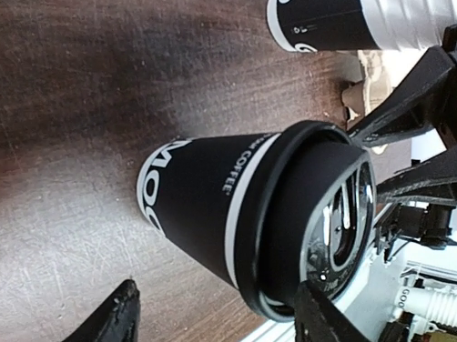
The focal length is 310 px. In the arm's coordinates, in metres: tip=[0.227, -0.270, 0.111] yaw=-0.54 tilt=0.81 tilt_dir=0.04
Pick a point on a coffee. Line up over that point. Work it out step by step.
Coffee: at (234, 202)
Going straight down, the gripper lands at: (103, 223)
Error right in the image: about 0.015 m
Error up in the image: about 0.029 m
Image right, in the arm's axes = (cos(yaw), sin(yaw)) = (cos(-0.54), sin(-0.54)) = (0.858, -0.514)
Image up, in the arm's axes = (-sin(yaw), cos(yaw)) = (0.514, 0.858)
Move = error right * image right + error up * image up = 0.015 * (0.858, -0.514) + 0.029 * (0.514, 0.858) = (0.028, 0.017) m
Target = tip + move = (0.227, -0.270) + (0.028, 0.017) = (0.255, -0.253) m
Length of the move = sqrt(0.028^2 + 0.017^2) = 0.033 m
Lined up before the move (within 0.02 m)? 0.033 >= 0.02, so no
